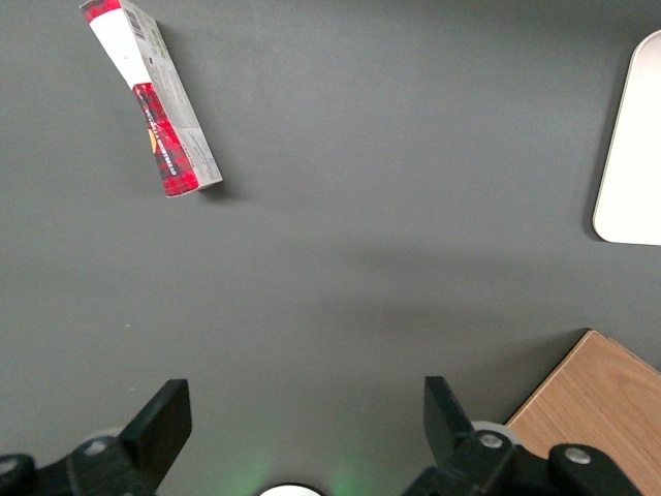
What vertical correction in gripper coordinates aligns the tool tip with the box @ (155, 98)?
You'd move 0.17 m up.
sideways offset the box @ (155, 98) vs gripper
Should be 0.18 m left.
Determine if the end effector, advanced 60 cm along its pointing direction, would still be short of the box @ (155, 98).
no
